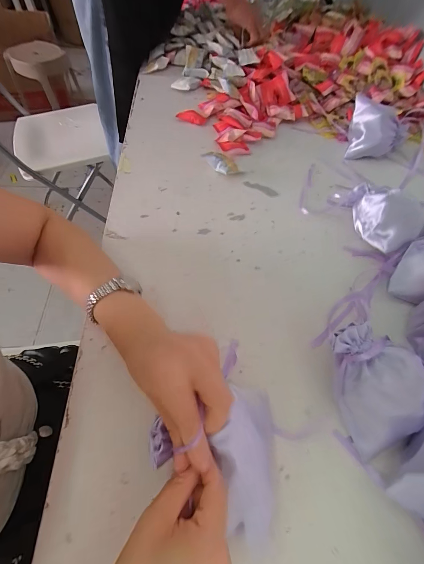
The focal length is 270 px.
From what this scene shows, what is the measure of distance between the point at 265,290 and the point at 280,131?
40.2cm

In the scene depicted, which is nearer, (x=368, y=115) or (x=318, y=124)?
(x=368, y=115)

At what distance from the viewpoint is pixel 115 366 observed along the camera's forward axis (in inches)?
12.17

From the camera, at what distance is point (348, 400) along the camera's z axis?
280 millimetres

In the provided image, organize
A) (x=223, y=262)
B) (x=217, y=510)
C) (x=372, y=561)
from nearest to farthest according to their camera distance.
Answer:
(x=217, y=510)
(x=372, y=561)
(x=223, y=262)

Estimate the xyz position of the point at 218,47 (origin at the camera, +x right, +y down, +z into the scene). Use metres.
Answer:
(0.015, -0.553, 0.630)

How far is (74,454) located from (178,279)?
0.720 feet

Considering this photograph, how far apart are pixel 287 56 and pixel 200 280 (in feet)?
2.288

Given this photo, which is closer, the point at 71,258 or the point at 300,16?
the point at 71,258

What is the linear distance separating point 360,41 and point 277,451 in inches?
36.00

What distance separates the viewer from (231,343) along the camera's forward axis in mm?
327

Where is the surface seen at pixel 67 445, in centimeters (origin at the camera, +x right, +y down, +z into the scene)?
(-14.2, 16.1, 26.3)

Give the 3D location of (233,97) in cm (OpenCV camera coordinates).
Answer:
(4.5, -39.4, 57.1)

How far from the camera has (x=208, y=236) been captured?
42.0 cm

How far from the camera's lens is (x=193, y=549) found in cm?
16.5

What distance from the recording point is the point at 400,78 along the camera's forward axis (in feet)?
2.104

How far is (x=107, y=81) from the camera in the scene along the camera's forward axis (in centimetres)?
77.0

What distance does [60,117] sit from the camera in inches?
41.94

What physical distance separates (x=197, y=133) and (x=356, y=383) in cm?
53.6

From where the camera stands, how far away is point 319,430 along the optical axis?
27.9 cm

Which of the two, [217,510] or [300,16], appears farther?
[300,16]

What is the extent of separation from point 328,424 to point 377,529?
0.290 feet

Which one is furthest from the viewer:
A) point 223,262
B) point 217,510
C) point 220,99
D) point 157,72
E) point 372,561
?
point 157,72
